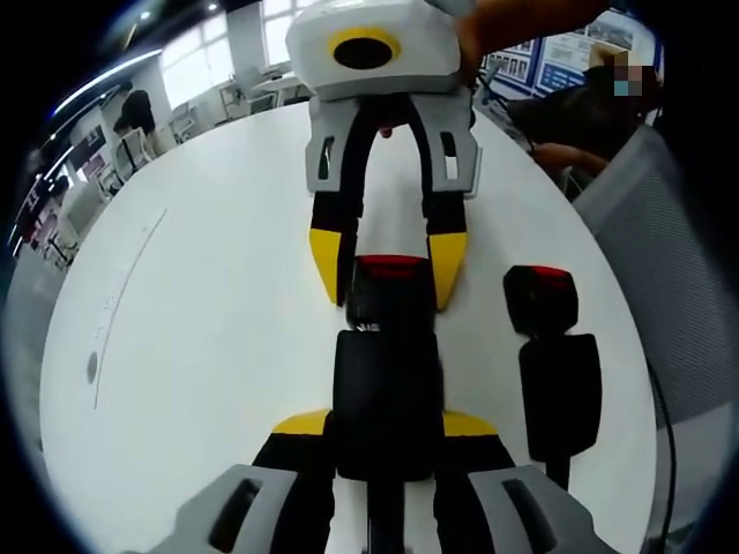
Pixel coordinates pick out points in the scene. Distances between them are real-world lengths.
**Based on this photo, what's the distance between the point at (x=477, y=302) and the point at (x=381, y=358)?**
3.3 in

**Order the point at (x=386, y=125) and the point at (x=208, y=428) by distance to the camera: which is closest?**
The point at (x=208, y=428)

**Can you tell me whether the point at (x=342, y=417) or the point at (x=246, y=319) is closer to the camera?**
The point at (x=342, y=417)

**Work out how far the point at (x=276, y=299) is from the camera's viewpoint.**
6.3 in

